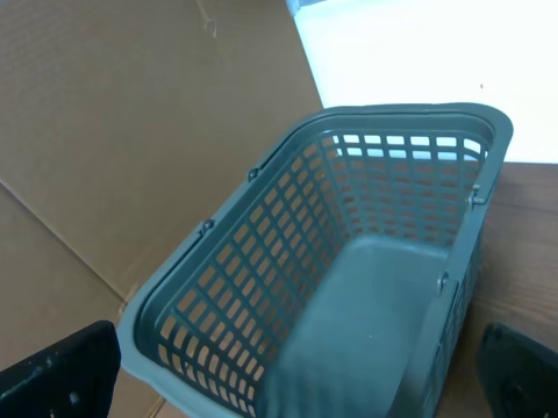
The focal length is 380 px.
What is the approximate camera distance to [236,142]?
0.68 metres

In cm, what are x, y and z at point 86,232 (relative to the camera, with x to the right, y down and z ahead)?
(-24.6, 3.1, 49.3)

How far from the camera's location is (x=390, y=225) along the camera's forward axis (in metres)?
0.65

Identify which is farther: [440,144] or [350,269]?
[350,269]

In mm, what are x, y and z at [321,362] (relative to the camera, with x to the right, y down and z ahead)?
(64, 228, 556)

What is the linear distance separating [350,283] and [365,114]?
0.935ft

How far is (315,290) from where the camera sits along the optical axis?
0.64m

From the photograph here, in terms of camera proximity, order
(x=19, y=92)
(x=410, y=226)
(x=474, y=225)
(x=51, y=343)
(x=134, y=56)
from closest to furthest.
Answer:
(x=474, y=225) < (x=19, y=92) < (x=51, y=343) < (x=134, y=56) < (x=410, y=226)

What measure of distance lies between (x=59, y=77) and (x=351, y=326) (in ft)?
1.70

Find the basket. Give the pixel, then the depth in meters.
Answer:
[328,289], 0.645 meters

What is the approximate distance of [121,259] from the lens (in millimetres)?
533

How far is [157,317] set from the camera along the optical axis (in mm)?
403

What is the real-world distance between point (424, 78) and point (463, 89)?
0.07 metres

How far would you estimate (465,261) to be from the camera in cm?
29.8

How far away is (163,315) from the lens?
1.335ft

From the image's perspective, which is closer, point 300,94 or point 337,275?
point 337,275

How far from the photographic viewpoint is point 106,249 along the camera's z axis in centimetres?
51.4

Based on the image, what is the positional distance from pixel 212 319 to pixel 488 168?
36.6 centimetres
